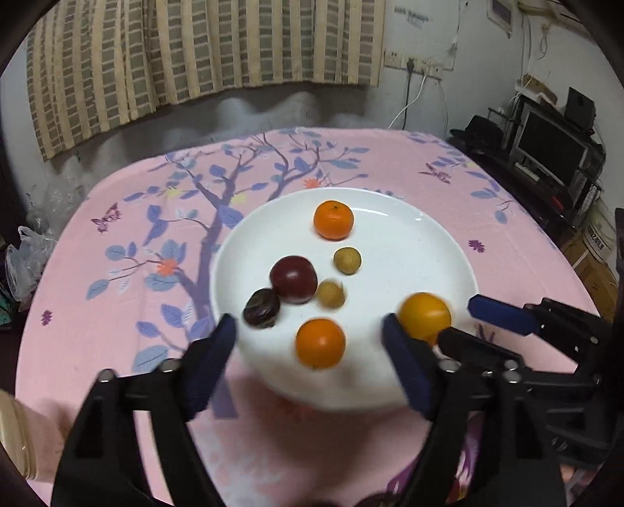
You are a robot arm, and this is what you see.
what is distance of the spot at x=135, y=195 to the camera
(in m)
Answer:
Approx. 0.332 m.
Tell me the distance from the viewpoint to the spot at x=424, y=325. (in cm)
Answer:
Approx. 16.8 cm.
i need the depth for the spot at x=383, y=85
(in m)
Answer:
Approx. 0.795 m.
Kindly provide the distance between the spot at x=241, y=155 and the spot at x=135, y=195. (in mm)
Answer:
Approx. 210 mm.
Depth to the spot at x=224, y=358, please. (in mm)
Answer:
Approx. 93 mm.
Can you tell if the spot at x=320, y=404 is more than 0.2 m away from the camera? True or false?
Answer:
False.
